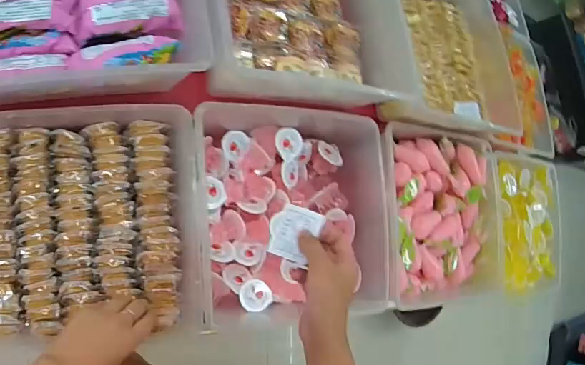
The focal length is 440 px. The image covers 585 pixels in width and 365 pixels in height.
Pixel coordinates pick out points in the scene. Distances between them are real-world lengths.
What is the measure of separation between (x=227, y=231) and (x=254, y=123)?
0.549ft

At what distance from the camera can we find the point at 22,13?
0.42m

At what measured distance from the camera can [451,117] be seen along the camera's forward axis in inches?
30.18

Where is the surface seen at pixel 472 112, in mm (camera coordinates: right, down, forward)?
(345, -143, 778)

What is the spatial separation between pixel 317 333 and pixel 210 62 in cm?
31.5

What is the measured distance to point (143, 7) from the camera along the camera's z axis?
49.5 centimetres

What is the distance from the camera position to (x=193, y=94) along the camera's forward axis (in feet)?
2.01

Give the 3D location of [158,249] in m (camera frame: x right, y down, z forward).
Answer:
(-0.170, 0.085, 0.539)

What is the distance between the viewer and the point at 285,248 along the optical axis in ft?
1.57

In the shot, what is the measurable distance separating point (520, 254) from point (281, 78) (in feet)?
2.05

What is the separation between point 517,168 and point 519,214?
0.361ft

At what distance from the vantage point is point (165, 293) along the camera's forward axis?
53.5cm

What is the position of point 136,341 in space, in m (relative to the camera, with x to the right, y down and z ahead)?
(-0.171, 0.177, 0.446)

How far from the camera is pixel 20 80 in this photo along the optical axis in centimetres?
42.6

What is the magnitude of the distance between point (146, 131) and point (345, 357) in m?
0.36

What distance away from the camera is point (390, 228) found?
673 mm

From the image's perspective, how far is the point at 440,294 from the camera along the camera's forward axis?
2.605 feet
